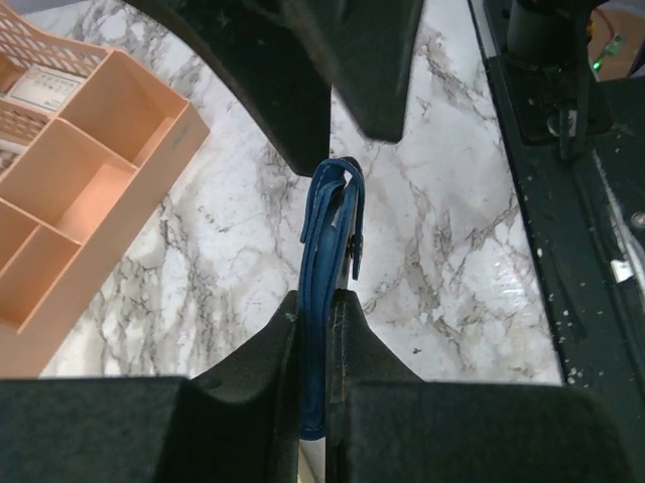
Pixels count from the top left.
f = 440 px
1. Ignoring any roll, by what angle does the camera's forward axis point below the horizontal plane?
~60 deg
